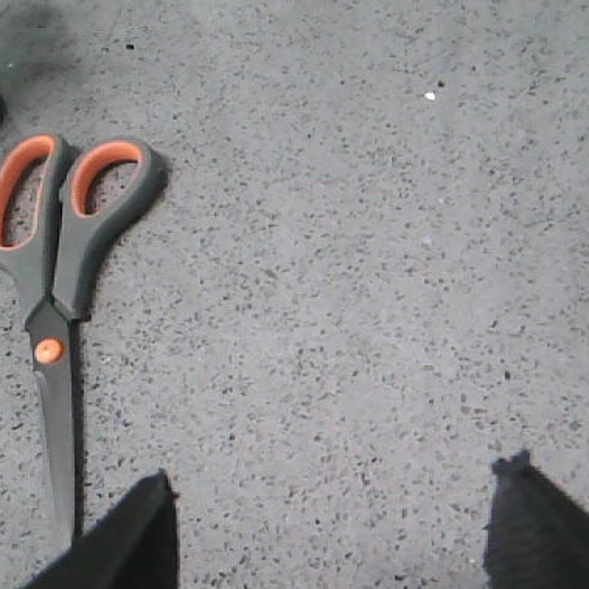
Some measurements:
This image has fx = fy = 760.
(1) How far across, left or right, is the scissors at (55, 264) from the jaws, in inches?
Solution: Left by 4.5 inches
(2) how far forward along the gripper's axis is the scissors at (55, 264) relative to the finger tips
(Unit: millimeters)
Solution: Around 205 millimeters
